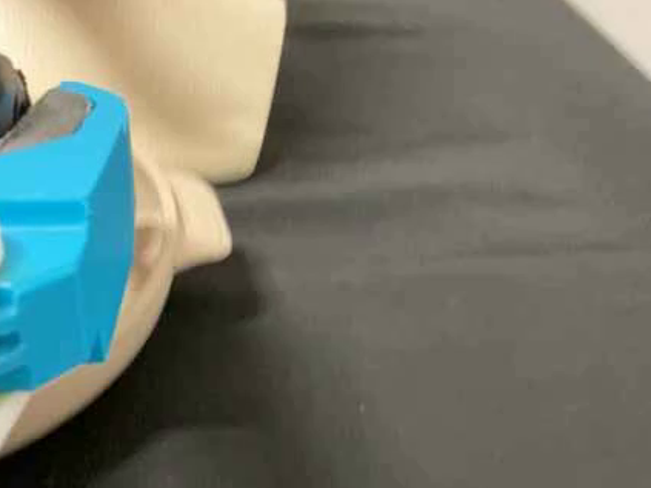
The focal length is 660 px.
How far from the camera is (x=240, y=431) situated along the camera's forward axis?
233 mm

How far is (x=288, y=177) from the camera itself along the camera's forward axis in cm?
34.0

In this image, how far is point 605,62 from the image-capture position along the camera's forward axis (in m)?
0.466

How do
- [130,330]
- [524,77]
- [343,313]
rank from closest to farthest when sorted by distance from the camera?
[130,330] < [343,313] < [524,77]

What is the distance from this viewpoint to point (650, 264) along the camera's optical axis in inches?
12.23

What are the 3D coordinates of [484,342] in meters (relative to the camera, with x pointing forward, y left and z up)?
(0.269, -0.065, -0.040)

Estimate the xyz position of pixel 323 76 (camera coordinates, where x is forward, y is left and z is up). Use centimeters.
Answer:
(42.5, 0.1, 10.9)

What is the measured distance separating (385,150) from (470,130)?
59mm

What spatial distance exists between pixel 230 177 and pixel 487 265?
0.133 metres

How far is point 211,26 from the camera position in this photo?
1.075 feet

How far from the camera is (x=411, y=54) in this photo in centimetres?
45.8

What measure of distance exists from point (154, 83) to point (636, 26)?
34.4 cm

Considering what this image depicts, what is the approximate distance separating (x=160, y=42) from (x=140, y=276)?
0.130 m

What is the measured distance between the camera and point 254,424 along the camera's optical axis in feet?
0.771

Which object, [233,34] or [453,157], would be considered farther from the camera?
[453,157]

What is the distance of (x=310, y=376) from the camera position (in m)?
0.251

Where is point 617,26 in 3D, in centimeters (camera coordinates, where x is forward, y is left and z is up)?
(48.5, -21.5, 16.0)

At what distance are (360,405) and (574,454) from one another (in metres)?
0.077

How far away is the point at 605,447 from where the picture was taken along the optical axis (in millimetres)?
237

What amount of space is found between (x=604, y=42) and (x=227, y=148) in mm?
321

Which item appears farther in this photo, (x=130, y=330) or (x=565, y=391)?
(x=565, y=391)

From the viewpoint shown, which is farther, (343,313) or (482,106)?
(482,106)

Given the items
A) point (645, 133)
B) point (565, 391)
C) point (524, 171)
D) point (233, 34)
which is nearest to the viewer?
point (565, 391)
